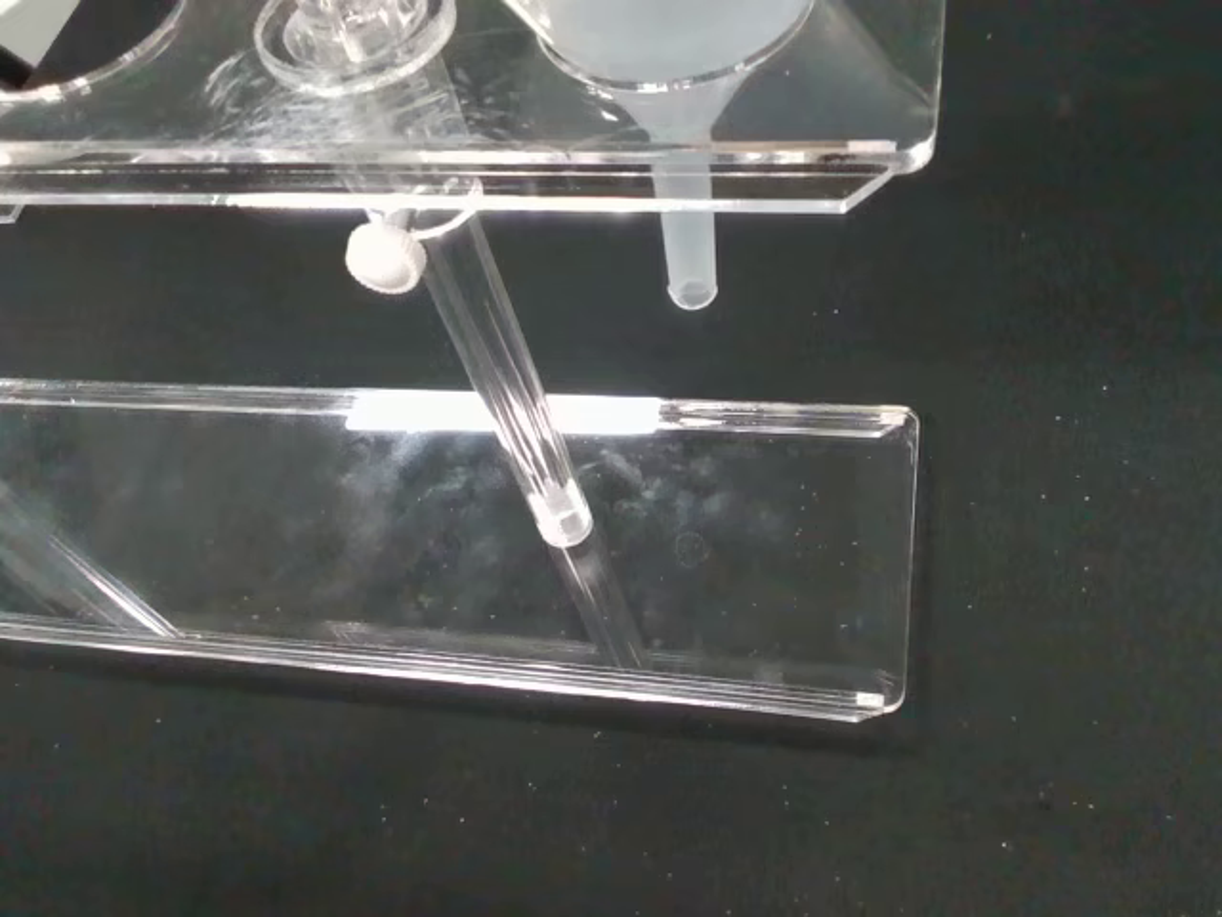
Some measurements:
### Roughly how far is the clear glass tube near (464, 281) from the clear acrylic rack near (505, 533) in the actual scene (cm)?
11.8 cm

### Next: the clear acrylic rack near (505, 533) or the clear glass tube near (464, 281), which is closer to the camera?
the clear glass tube

